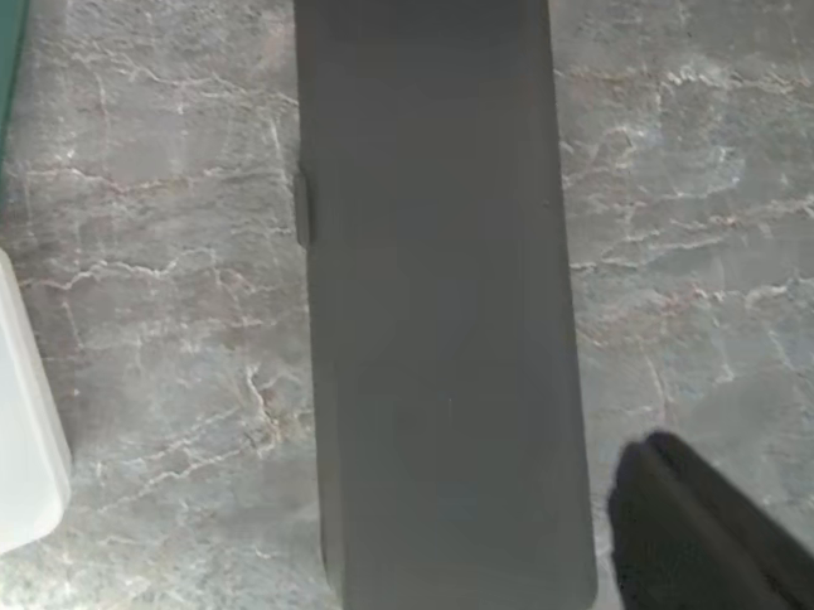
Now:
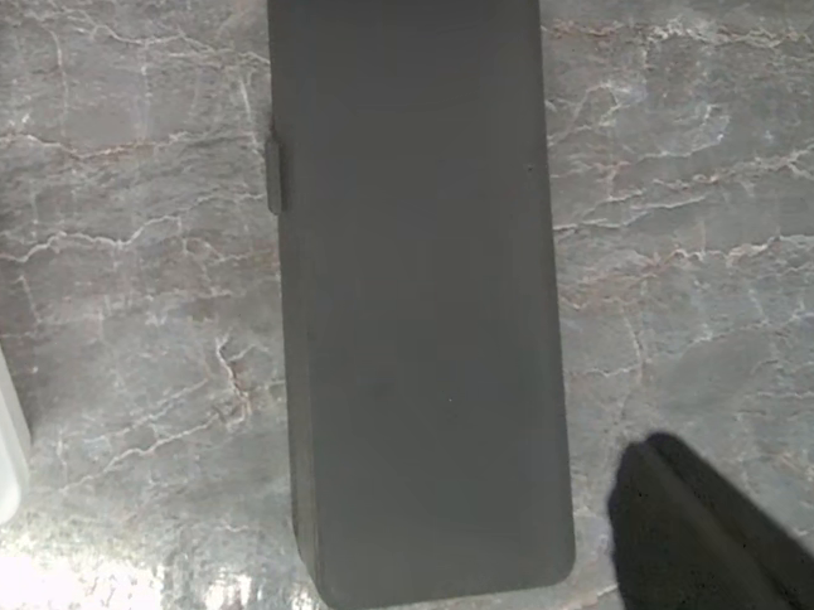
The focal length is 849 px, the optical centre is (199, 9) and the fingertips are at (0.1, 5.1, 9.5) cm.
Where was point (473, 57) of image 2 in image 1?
[487, 98]
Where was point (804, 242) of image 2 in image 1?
out of view
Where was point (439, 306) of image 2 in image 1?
[460, 337]
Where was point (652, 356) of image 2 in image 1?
[673, 394]
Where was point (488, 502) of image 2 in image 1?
[508, 532]
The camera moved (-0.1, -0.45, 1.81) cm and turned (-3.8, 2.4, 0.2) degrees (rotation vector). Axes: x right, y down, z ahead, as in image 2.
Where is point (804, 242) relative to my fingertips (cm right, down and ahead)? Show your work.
In image 1: out of view, so can't triangulate
Estimated depth ≈ 25.3 cm
Right of the camera ≈ 18.0 cm
Down from the camera ≈ 6.5 cm
From the fingertips = (right, down, depth) - fingertips = (18.0, 6.5, 25.3) - (0.1, 5.1, 9.5) = (17.9, 1.4, 15.8) cm
Between the fingers? no
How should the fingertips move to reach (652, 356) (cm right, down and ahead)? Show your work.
In image 1: (673, 394)
Lens distortion: small
Corrected for the turn = (673, 394) rotated by (3.8, -2.4, -0.2) degrees = (617, 319)
Shift in y = 319 - 356 = -37 px
Pixels from centre = 319 - 9 = 310 px
Depth = (focal length × move down - pixels from centre × move ahead) / shift = (849 × (-0.45) - 310 × 1.81) / (-37) = (-382.05 - 561.1) / (-37) = -943.15 / (-37) = 25.5 cm
Right of the camera ≈ 13.6 cm
Down from the camera ≈ 9.7 cm
From the fingertips = (right, down, depth) - fingertips = (13.6, 9.7, 25.5) - (0.1, 5.1, 9.5) = (13.5, 4.6, 16.0) cm
Between the fingers? no
